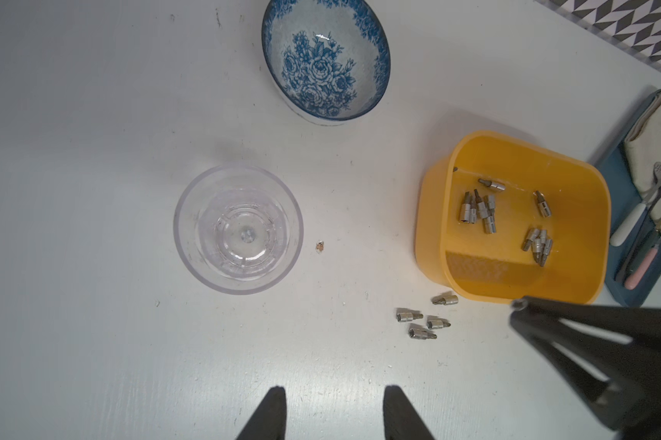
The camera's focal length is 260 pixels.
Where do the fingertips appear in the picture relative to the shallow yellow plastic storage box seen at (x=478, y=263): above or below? below
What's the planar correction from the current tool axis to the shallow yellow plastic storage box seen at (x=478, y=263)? right by 8.7 inches, down by 3.7 inches
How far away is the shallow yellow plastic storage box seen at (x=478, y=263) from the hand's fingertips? approx. 13.1 inches
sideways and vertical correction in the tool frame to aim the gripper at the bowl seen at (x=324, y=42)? right by 0.5 inches, up by 5.4 inches
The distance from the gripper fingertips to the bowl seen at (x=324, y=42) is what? approx. 11.6 inches
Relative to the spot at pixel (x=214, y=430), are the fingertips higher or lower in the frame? higher
